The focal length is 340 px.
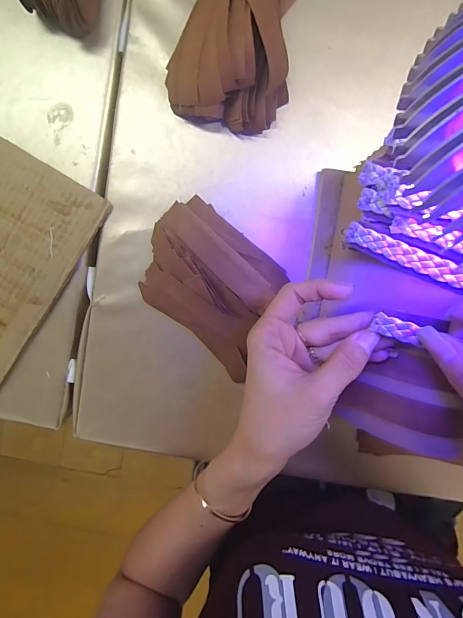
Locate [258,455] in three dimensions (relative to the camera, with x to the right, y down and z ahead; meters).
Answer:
(0.016, 0.091, 0.224)

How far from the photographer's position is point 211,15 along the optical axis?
25.2cm

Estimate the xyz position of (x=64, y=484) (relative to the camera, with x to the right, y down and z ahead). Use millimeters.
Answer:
(-535, 548, 1093)

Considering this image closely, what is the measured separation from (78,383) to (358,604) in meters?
0.274

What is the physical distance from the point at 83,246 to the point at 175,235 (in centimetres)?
9.4

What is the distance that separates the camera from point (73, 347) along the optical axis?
33.7 cm

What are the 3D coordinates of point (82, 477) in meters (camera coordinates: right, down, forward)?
(-0.474, 0.524, 1.088)

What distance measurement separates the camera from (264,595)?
22.1cm

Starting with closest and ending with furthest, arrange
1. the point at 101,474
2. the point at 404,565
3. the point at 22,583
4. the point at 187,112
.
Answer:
the point at 404,565, the point at 187,112, the point at 101,474, the point at 22,583

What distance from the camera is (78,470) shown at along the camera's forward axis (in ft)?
3.523

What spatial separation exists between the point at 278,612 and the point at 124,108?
38.8cm

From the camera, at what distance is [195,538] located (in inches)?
10.83

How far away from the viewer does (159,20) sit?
28.1cm

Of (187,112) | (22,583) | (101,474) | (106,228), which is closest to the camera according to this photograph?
(187,112)

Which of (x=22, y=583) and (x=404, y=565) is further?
(x=22, y=583)

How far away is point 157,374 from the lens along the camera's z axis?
13.36 inches

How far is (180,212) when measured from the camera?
0.968 feet

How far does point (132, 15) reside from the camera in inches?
11.03

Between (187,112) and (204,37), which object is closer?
(204,37)

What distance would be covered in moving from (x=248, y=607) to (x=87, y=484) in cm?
108.5

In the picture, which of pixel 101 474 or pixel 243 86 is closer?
pixel 243 86

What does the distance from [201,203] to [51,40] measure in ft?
0.669

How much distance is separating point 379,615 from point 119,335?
0.883 ft
